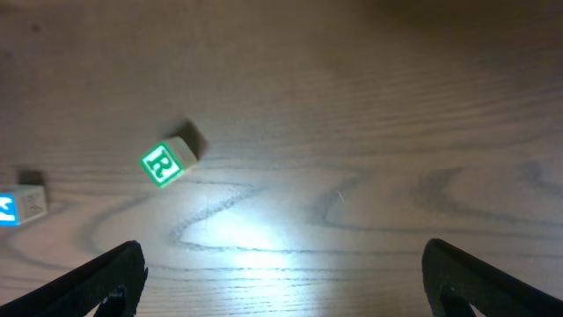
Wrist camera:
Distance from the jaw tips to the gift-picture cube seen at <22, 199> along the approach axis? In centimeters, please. 14.5
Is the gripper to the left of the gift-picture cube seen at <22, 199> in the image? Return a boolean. False
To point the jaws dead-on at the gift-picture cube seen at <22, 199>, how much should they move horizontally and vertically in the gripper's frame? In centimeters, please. left by 23.5, down by 7.1
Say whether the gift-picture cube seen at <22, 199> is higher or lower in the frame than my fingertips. Higher
